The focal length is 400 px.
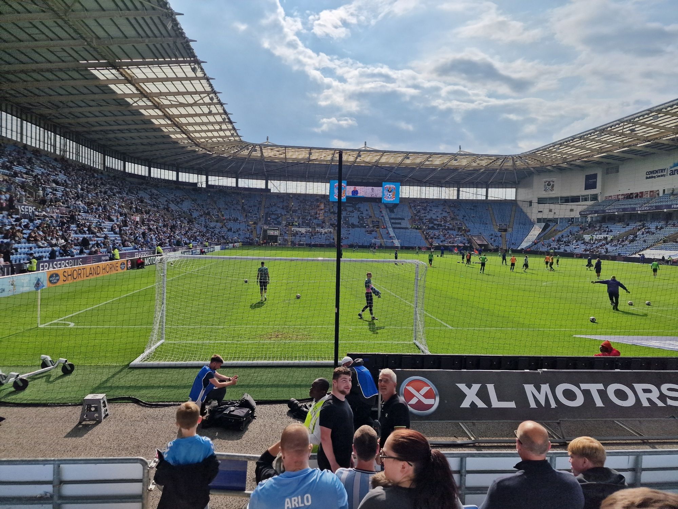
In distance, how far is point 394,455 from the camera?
2.38 metres

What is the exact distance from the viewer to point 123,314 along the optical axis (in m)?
14.9

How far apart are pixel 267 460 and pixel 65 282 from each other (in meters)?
22.6

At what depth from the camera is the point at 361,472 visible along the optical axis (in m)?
2.96

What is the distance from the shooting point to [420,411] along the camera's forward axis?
6535 millimetres

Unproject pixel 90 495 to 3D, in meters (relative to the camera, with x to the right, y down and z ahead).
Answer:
(-2.44, 2.37, 3.89)

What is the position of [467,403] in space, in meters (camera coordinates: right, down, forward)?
(2.14, 2.48, 6.57)

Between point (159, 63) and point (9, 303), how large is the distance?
671 inches

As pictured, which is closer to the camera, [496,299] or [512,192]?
[496,299]

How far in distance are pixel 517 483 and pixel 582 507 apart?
0.44 meters

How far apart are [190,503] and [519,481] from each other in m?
2.62

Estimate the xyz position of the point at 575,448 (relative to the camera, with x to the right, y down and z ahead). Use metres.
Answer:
(1.88, 1.54, 3.14)

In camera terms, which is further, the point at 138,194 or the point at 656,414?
the point at 138,194

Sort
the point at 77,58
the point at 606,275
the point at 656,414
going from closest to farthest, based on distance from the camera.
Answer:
1. the point at 656,414
2. the point at 77,58
3. the point at 606,275

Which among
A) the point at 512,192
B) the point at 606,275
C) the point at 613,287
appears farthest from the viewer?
the point at 512,192

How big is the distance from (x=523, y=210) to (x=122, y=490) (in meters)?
79.5

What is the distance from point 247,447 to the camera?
19.7 ft

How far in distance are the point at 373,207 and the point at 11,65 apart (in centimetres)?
5845

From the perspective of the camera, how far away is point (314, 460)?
4.18 metres

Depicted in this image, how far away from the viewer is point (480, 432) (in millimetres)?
6733

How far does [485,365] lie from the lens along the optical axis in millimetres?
7819

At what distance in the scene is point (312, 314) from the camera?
15821mm

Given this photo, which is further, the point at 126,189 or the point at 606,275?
the point at 126,189
